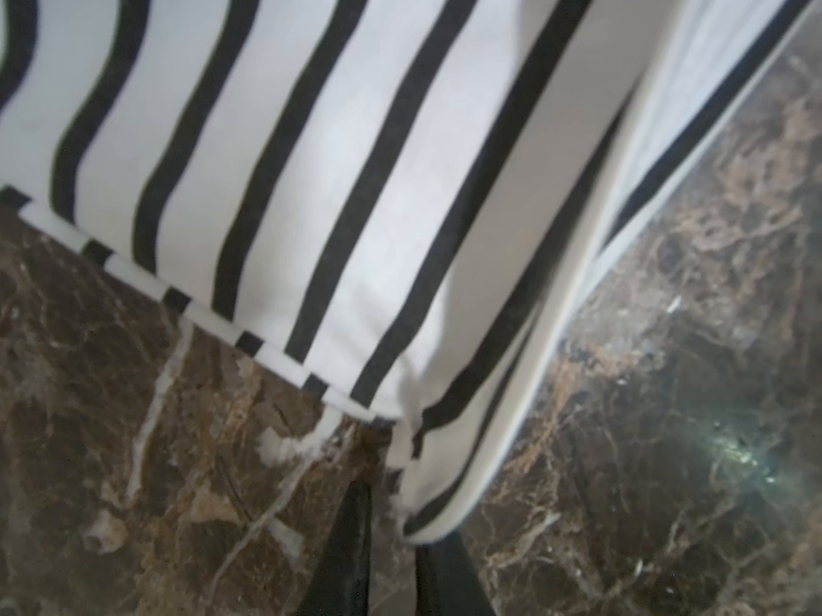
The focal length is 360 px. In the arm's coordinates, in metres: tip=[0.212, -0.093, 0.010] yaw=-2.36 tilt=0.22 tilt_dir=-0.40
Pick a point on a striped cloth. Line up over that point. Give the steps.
Striped cloth: pixel (345, 156)
Going straight down, the gripper lands at: (391, 490)
Offset right in the image ≈ -0.009 m
Offset up in the image ≈ 0.080 m
Image right, in the arm's axes = (cos(yaw), sin(yaw)) = (cos(-2.36), sin(-2.36)) = (-0.710, -0.704)
Image up, in the arm's axes = (-sin(yaw), cos(yaw)) = (0.704, -0.710)
Move = offset right × image right + offset up × image up = -0.009 × (-0.710, -0.704) + 0.080 × (0.704, -0.710) = (0.063, -0.050) m
Goal = tip + move = (0.212, -0.093) + (0.063, -0.050) = (0.275, -0.143) m
Distance to move = √(0.063² + (-0.050)²) = 0.080 m
Lined up to begin with (within 0.02 m)? 0.080 ≥ 0.02, so no
